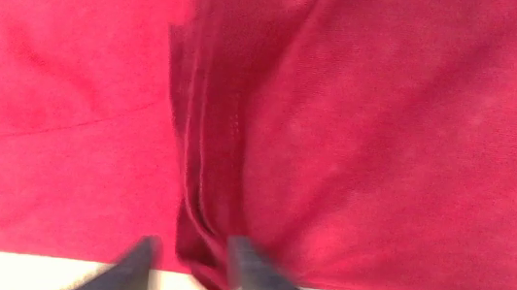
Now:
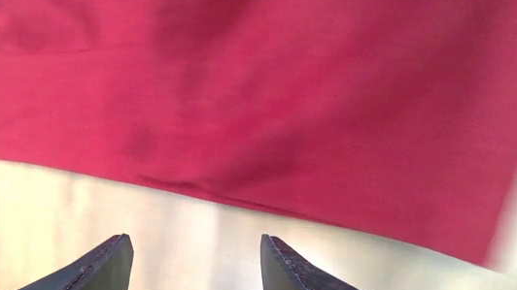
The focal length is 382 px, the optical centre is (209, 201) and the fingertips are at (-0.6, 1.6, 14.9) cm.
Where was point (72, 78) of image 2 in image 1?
[80, 155]
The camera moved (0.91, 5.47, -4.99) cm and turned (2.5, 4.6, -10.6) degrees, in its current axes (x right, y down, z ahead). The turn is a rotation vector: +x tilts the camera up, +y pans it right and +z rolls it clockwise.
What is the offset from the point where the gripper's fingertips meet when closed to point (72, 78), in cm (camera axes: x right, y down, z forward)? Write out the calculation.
Match in image 1: (80, 155)
Lens distortion: small
Without the rotation = (80, 155) rotated by (-2.5, -4.6, 10.6) degrees = (55, 144)
Disparity in y = 144 - 78 = 66 px
Pixels from centre = 144 - 201 = -57 px
Depth = (focal length * move down - pixels from centre * move ahead) / disparity = (382 * 5.47 - (-57) * (-4.99)) / 66 = (2089.54 - 284.43) / 66 = 1805.11 / 66 = 27.4 cm
Right of the camera: about -9.9 cm
Down from the camera: about -9.0 cm
From the fingertips = (right, down, depth) - fingertips = (-9.9, -9.0, 27.4) - (-0.6, 1.6, 14.9) = (-9.3, -10.6, 12.5) cm
If I closed now, would that point be between the fingertips? no
